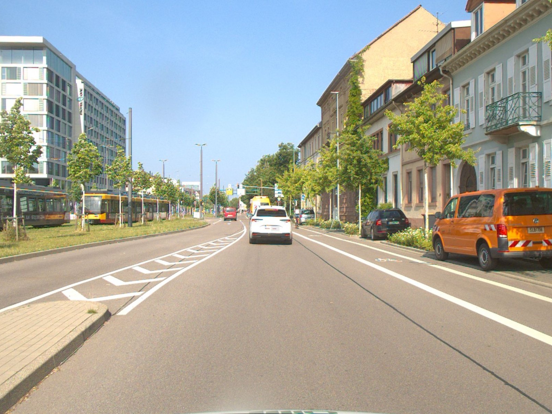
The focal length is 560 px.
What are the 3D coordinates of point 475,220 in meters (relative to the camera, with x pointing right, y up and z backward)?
(5.29, -0.34, -14.89)

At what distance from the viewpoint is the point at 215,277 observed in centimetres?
1289

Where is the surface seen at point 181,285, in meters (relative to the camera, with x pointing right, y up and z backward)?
(-1.94, -1.54, -11.43)

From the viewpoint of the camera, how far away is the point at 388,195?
4169cm

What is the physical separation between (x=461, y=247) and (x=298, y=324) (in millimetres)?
9439

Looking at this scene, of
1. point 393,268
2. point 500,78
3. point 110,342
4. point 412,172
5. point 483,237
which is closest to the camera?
point 110,342

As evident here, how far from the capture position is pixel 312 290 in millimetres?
11038

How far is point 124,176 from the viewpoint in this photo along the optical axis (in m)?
42.9

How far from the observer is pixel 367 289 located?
36.6 feet

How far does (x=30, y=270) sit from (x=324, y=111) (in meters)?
60.2

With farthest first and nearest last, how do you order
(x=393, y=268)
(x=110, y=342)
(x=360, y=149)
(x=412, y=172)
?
(x=412, y=172), (x=360, y=149), (x=393, y=268), (x=110, y=342)

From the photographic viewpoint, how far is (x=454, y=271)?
593 inches

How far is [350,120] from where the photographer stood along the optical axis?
173 ft

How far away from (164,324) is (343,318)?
8.38ft

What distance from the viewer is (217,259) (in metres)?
17.9

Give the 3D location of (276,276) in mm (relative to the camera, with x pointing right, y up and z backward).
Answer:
(10, -1578, -13260)

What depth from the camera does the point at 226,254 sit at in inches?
787

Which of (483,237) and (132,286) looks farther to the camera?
(483,237)

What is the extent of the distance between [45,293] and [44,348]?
15.6 feet

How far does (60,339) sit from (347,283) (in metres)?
7.37

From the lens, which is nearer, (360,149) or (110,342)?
(110,342)

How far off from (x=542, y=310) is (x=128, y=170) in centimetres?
3793

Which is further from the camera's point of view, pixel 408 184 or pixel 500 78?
pixel 408 184
